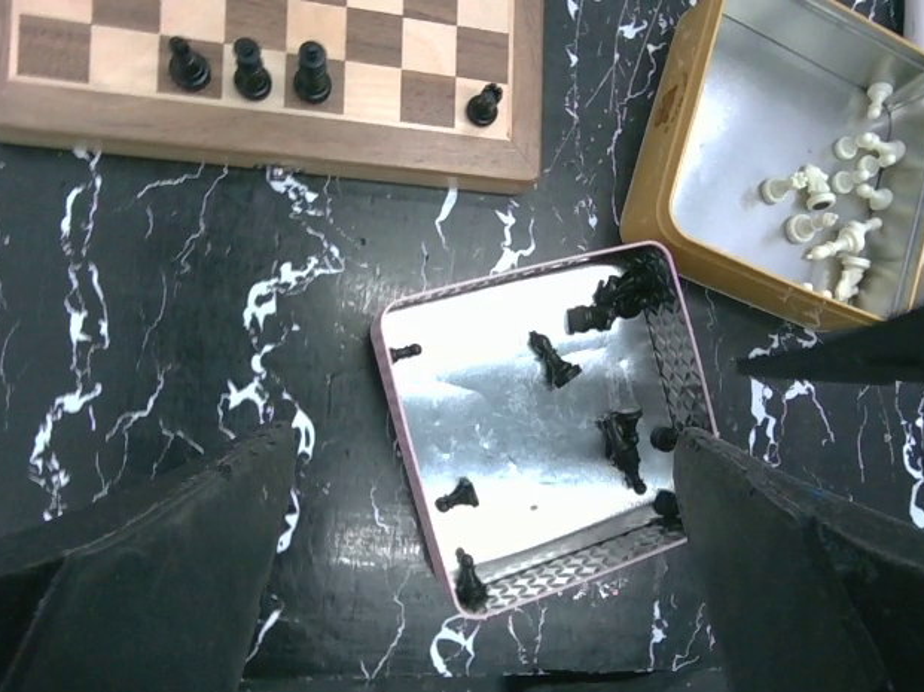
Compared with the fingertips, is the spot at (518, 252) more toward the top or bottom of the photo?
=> top
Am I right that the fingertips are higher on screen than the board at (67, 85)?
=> no
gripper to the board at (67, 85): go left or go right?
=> left
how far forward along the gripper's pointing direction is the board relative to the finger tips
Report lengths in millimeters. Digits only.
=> 221
